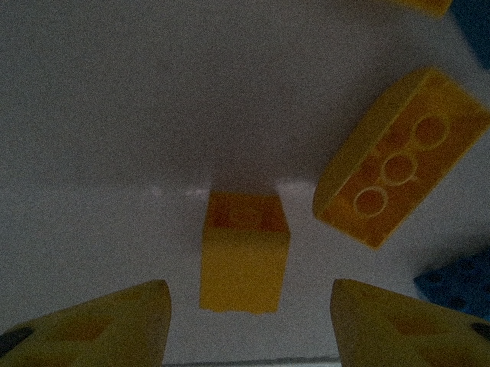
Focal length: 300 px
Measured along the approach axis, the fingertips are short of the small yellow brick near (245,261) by 1.8 cm.
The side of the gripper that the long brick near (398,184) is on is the right.
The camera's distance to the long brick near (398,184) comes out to 11.0 cm.
